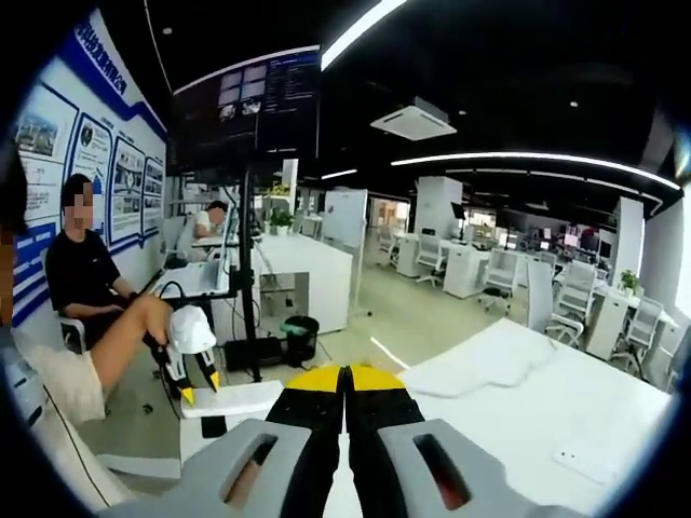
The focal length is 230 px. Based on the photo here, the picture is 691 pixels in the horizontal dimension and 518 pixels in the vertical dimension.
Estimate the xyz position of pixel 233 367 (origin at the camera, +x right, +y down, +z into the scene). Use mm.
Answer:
(-806, 765, 1382)

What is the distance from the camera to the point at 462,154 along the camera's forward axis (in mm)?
3479

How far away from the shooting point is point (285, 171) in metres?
3.260

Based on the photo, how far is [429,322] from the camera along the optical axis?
7.973 ft

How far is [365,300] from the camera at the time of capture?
2.939 metres

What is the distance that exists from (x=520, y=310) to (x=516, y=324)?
2904 mm

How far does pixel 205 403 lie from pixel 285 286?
2.549 metres

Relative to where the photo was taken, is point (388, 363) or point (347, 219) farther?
point (347, 219)

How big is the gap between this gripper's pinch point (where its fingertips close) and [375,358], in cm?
176.4

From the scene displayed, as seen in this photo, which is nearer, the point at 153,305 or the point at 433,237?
the point at 153,305

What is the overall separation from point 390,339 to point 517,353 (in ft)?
5.075

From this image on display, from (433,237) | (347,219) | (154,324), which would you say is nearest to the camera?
(154,324)

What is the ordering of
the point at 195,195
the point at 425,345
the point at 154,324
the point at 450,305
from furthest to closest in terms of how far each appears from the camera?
the point at 195,195 → the point at 450,305 → the point at 425,345 → the point at 154,324

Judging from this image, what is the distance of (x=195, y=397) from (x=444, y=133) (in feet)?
12.009

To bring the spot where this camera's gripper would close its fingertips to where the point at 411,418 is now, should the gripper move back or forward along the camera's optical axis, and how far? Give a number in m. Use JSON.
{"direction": "back", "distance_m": 0.071}

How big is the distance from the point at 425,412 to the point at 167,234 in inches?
110.28

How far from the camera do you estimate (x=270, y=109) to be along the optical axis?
491 millimetres

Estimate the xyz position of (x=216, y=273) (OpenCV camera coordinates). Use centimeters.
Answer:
(-43.6, 3.9, 68.5)

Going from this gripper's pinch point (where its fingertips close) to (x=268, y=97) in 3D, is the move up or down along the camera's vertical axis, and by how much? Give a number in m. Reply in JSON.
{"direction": "up", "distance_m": 0.506}

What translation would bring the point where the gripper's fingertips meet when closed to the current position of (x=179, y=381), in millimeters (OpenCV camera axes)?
(-300, 154, 150)

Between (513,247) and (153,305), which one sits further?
(513,247)

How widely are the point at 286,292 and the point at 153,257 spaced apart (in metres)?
2.315

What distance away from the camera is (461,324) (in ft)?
7.766

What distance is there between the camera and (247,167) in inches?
24.77

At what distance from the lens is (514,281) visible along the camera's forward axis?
8.474 ft

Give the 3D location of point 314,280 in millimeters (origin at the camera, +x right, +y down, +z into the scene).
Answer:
(-250, 149, 1872)

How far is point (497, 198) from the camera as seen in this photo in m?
4.442
